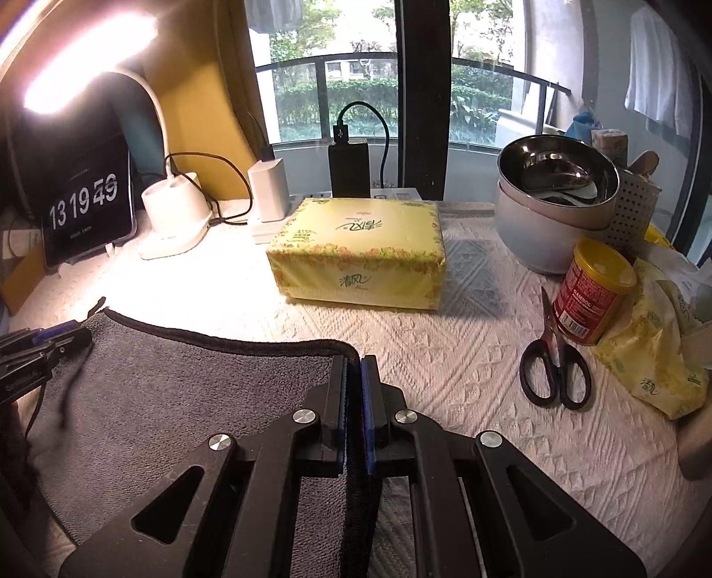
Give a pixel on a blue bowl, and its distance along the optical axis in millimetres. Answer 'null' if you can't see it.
null
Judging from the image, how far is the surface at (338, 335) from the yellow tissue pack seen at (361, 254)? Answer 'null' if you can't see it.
About 57 mm.
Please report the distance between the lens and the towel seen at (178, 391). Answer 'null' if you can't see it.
About 145 mm.
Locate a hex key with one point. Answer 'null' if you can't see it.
null
